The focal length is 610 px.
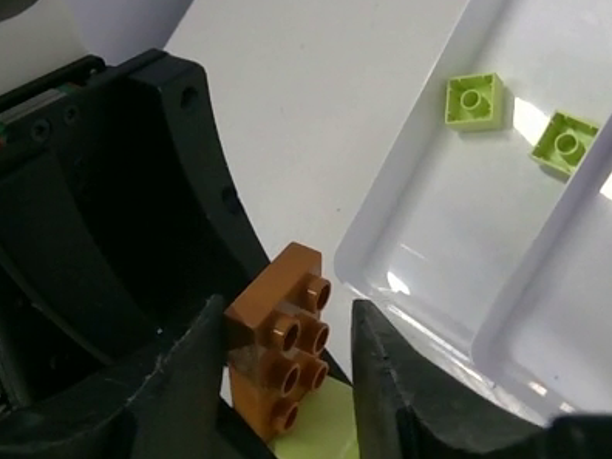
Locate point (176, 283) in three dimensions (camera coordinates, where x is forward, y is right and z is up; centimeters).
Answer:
(19.9, -4.2, -1.8)

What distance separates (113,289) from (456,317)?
0.291 metres

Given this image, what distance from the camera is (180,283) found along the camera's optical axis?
0.651 feet

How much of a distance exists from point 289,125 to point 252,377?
377 mm

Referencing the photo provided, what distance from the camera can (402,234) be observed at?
0.429 m

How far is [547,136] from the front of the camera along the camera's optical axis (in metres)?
0.363

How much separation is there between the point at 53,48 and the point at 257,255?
3.18 inches

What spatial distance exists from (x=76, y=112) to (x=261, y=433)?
0.316 feet

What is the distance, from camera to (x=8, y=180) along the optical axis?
5.00 inches

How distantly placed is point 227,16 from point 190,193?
0.435 m

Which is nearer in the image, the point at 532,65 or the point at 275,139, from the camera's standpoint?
the point at 532,65

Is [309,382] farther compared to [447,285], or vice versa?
[447,285]

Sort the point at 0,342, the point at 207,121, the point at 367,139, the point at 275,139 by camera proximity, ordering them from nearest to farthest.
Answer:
the point at 0,342
the point at 207,121
the point at 367,139
the point at 275,139

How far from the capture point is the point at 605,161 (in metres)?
0.354

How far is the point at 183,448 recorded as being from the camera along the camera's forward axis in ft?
0.334

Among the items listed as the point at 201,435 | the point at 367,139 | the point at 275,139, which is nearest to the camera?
the point at 201,435

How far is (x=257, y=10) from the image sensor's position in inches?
21.48

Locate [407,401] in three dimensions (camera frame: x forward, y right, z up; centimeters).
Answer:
(8.4, 1.4, -2.4)

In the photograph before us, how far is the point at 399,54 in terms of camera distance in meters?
0.454

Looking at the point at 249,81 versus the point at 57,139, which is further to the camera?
the point at 249,81

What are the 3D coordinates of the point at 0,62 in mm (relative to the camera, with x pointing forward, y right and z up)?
(145, -73, 40)

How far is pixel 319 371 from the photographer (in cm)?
16.8

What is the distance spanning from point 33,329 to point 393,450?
0.114 metres
